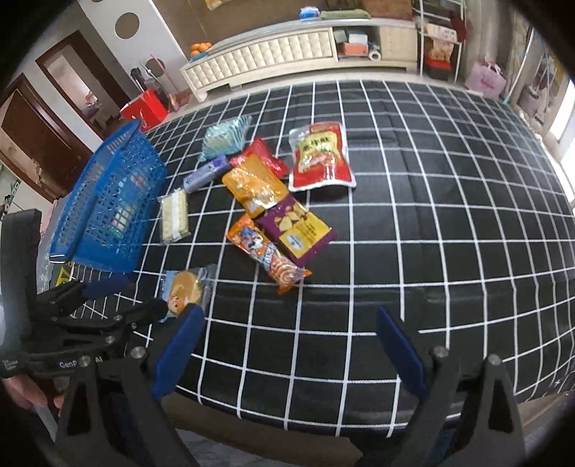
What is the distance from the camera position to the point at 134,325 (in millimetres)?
118

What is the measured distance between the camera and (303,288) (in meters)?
0.219

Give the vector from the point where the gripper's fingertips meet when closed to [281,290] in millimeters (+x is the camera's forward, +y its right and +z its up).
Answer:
(80, -7, -8)

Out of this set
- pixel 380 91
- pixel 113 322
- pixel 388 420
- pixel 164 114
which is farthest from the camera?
pixel 164 114

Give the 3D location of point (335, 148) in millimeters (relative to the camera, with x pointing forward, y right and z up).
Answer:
(266, 62, 126)

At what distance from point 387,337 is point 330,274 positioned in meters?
0.128

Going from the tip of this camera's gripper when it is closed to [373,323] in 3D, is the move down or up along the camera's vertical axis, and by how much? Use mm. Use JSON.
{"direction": "down", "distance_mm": 38}

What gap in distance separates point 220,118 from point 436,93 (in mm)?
469

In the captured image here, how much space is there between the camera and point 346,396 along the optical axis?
16.3 cm

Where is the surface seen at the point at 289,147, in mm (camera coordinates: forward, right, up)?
(308, 2, 146)

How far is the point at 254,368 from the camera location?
195 mm

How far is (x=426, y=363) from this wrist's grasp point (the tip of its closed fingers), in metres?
0.085

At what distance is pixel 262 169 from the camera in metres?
0.285

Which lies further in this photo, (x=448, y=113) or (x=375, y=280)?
(x=448, y=113)

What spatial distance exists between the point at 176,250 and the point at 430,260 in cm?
31.8

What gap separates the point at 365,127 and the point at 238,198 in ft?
0.722

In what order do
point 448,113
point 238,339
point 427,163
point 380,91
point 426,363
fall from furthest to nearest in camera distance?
point 380,91 → point 448,113 → point 427,163 → point 238,339 → point 426,363

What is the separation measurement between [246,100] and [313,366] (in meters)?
0.513

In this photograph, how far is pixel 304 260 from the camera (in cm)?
22.8

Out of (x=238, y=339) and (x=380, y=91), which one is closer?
(x=238, y=339)

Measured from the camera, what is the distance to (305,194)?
0.869 ft

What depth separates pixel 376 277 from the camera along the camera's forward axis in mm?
204

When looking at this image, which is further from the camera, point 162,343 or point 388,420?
point 388,420

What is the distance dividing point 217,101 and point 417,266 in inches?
69.27

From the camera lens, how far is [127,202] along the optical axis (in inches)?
10.61

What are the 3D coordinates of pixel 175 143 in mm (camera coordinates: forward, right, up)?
(421, -261, 234)

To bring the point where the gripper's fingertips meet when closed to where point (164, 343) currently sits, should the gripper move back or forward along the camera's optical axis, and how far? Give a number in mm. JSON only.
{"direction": "back", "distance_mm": 57}
